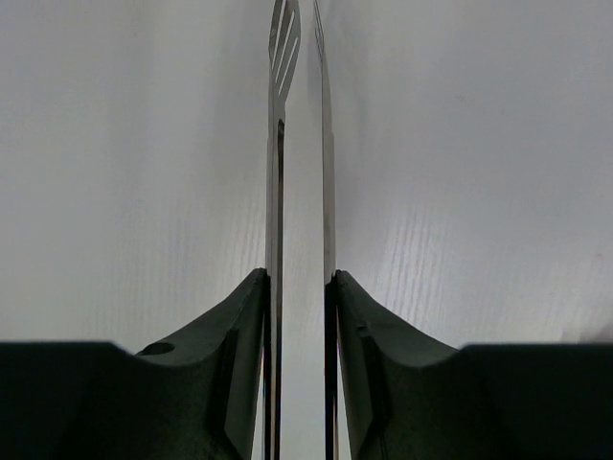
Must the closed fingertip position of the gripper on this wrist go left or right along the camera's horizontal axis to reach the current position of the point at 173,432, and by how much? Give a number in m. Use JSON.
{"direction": "left", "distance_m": 0.018}

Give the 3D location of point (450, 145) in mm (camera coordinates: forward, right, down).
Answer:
(214, 82, -51)

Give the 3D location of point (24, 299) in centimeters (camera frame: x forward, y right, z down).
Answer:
(25.8, -19.8, 4.6)

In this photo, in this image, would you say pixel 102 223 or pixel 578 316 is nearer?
pixel 578 316

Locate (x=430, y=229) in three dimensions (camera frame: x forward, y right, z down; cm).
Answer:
(22.1, 7.3, -0.2)

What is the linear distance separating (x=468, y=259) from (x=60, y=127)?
0.885ft

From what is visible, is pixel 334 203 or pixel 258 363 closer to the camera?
pixel 258 363

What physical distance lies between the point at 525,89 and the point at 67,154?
0.281 metres

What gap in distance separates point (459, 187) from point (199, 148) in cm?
15.7

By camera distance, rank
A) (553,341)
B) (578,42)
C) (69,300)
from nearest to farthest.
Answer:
(578,42), (553,341), (69,300)

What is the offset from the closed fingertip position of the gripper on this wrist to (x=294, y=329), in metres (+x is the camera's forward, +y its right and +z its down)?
(0.090, -0.007, 0.042)

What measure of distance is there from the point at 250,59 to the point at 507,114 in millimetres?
151

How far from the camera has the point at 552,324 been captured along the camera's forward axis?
0.221m

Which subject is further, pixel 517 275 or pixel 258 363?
pixel 517 275

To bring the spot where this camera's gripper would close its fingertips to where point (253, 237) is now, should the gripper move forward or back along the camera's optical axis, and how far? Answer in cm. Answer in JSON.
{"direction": "forward", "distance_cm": 8.3}

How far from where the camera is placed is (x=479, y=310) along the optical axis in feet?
0.738

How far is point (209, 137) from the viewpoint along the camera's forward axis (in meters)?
0.228

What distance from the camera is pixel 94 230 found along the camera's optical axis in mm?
245

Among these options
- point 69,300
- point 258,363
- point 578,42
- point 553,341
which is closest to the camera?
point 258,363

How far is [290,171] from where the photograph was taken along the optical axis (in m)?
0.225

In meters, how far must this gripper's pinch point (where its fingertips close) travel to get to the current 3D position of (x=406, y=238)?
0.097

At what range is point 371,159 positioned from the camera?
0.219 metres

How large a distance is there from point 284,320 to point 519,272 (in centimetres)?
14.5

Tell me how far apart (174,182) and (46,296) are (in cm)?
12.5

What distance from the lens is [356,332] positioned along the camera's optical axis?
100mm

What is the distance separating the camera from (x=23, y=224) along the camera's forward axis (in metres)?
0.251

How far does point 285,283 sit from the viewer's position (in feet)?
0.771
